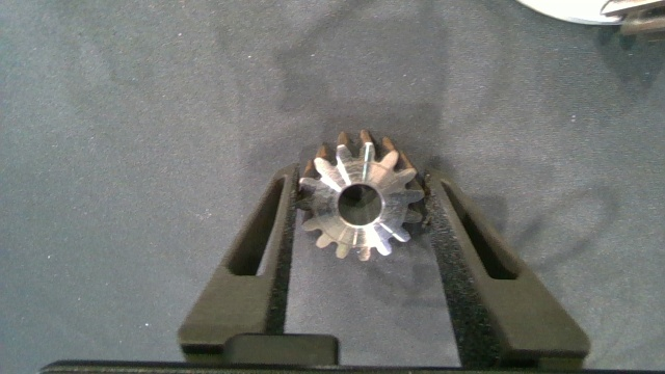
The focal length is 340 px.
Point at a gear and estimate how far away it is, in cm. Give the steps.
Location: (361, 196)
Edges: (316, 230), (407, 161)
Apparent size = sqrt((407 - 316)^2 + (230 - 161)^2) = 114 px
Real size: about 3.9 cm
Distance = focal length * real size / apparent size = 340 * 3.9 / 114 = 11.6 cm
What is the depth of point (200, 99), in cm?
12.8
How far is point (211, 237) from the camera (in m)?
0.148
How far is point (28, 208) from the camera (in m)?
0.146
